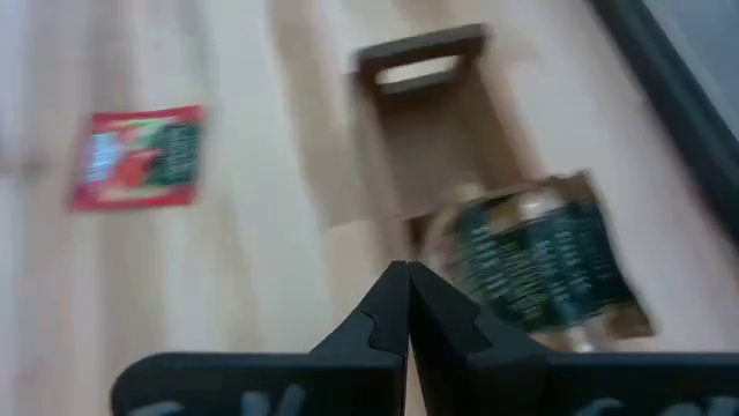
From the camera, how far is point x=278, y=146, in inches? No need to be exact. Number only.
9
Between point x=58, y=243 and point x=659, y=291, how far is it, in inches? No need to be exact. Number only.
14
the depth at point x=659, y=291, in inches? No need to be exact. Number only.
8
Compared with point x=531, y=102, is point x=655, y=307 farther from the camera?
No
